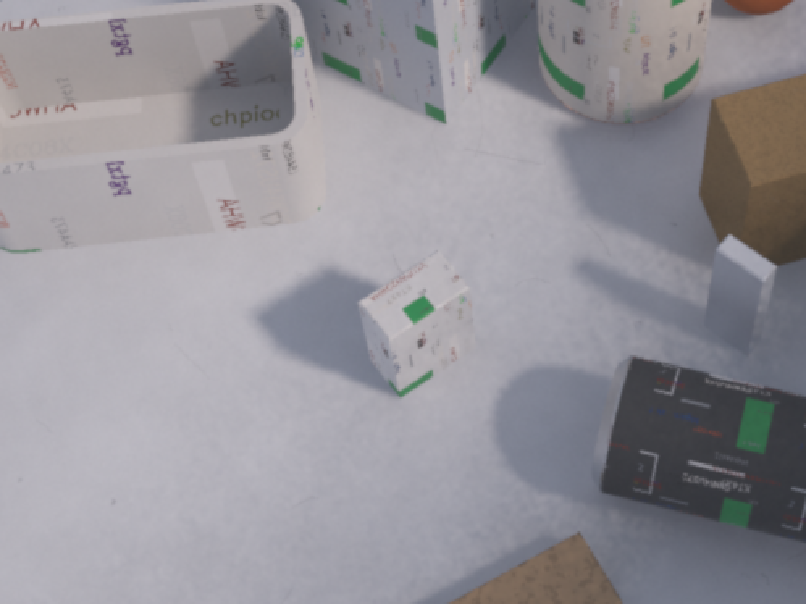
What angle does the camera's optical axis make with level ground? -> 61 deg
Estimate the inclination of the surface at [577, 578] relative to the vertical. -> 90 deg
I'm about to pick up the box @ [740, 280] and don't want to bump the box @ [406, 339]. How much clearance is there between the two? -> 0.09 metres
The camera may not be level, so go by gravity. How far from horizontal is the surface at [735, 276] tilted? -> 90 deg
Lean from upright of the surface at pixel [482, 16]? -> 0 deg
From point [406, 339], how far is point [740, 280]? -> 0.13 metres
